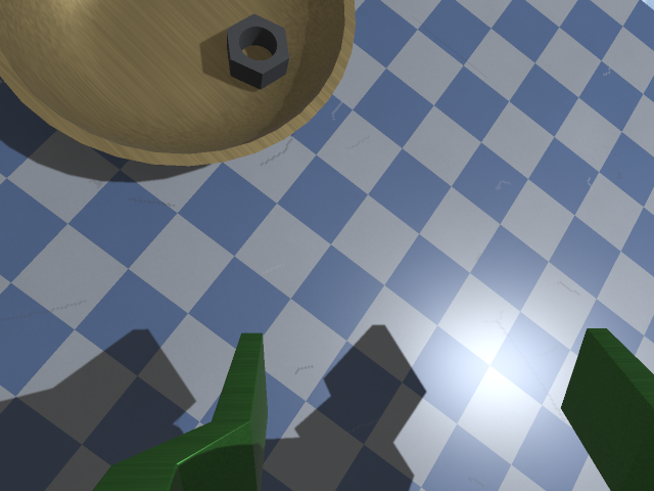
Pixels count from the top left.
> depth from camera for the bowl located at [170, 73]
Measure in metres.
approx. 0.136m
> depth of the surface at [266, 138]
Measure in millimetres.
approx. 118mm
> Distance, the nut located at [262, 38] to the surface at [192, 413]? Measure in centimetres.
approx. 10.4cm
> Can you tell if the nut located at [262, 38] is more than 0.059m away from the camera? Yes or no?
yes
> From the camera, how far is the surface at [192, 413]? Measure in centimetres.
approx. 12.3cm
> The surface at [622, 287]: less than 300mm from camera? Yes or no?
yes
